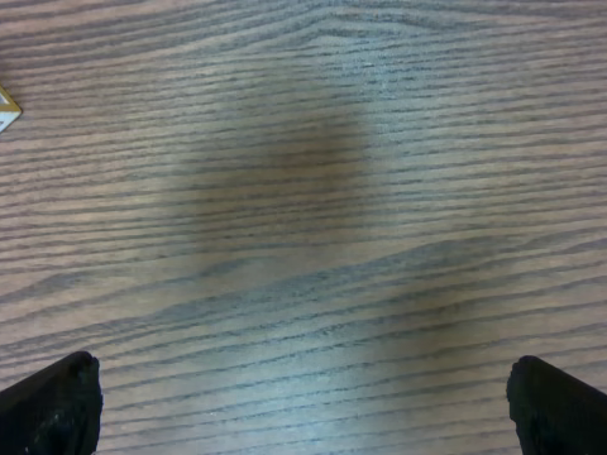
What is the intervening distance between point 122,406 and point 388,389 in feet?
0.396

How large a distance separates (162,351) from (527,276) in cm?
15.8

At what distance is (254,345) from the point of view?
17.7cm

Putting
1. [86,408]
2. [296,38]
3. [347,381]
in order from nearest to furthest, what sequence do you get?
1. [86,408]
2. [296,38]
3. [347,381]

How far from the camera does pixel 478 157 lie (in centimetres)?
15.4

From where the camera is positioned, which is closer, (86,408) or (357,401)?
(86,408)

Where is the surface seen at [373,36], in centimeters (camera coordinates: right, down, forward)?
(2.5, -6.9, 14.6)

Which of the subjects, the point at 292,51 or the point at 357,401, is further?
the point at 357,401

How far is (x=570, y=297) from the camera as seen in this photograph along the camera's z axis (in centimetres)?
16.6

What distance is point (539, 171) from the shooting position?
0.154 metres

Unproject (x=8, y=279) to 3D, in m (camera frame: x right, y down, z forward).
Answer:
(-0.125, 0.022, 0.175)

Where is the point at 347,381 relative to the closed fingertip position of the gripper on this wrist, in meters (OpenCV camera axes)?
(0.017, 0.033, 0.085)

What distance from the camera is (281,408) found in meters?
0.184

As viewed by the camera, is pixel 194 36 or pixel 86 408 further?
pixel 194 36

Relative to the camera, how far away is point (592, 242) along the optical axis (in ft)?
0.525

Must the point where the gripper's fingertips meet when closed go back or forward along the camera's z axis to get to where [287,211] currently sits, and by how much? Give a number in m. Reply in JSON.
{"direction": "forward", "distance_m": 0.068}

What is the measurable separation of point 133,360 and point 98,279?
0.129ft

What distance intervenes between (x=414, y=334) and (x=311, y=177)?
79 millimetres

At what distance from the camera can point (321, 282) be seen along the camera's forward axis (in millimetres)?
169

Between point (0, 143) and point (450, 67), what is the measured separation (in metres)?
0.174

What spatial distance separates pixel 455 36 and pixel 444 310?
0.349ft

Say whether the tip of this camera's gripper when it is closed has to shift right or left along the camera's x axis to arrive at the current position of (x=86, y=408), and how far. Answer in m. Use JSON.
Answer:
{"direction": "left", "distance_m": 0.049}

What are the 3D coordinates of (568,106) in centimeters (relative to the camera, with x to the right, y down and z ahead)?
(9.8, -4.5, 14.8)

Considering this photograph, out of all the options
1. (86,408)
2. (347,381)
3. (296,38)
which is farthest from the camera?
(347,381)

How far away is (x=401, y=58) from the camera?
147 mm

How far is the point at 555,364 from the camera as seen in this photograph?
173mm

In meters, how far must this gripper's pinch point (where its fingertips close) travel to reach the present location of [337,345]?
0.083
